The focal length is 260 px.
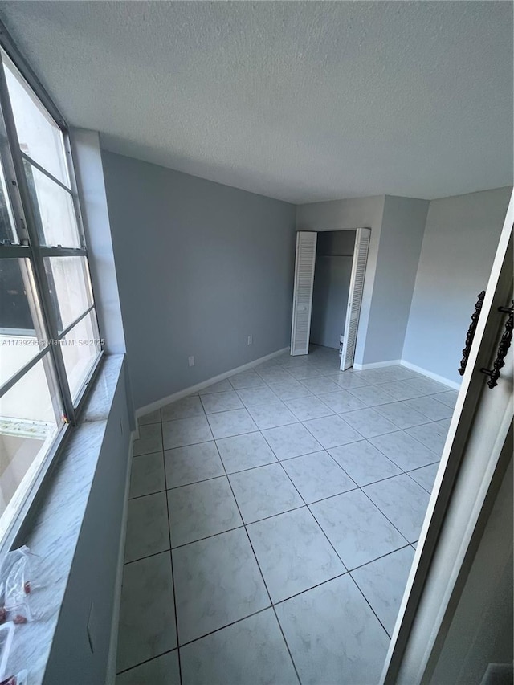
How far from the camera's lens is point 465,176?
2445 millimetres

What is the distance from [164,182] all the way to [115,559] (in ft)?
9.30

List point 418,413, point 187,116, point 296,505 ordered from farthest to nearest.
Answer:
point 418,413 > point 296,505 > point 187,116

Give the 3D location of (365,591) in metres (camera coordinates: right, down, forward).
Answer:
(0.56, 1.29, 1.36)

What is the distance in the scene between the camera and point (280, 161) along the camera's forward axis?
2182 mm

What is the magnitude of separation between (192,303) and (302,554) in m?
2.42

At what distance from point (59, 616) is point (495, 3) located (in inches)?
80.5

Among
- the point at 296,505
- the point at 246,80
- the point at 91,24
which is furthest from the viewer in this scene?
the point at 296,505

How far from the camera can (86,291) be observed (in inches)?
76.7

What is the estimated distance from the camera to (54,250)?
4.32ft

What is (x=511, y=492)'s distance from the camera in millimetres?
576

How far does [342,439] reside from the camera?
2.49 metres

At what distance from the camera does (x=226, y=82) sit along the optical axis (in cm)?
118

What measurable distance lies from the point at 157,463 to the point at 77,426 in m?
0.99

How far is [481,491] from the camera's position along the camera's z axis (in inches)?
23.7

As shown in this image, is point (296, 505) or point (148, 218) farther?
point (148, 218)

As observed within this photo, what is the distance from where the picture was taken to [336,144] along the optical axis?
1792 millimetres

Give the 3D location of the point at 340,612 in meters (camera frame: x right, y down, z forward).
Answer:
(0.41, 1.31, 1.28)

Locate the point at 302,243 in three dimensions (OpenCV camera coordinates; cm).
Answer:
(68, -149, 397)

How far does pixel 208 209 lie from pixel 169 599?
10.4 feet

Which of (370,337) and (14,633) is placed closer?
(14,633)

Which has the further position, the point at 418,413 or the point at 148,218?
the point at 418,413

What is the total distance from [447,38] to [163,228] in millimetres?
2266
